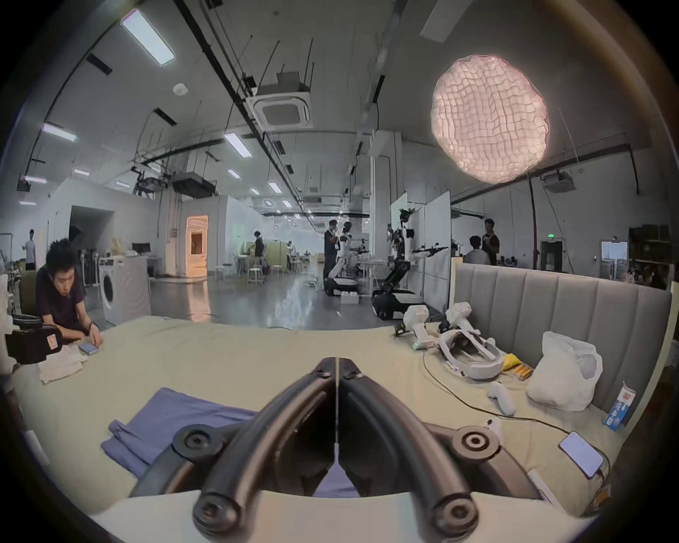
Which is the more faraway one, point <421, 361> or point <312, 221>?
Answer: That's point <312, 221>.
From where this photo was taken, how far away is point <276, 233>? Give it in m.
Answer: It's 7.05 meters away.
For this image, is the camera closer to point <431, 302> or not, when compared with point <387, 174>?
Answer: yes
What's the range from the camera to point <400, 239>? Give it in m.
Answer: Maybe 2.62 meters.
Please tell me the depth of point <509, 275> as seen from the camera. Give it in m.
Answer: 0.63 meters from the camera.
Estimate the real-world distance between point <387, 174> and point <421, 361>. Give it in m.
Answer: It's about 6.22 meters.
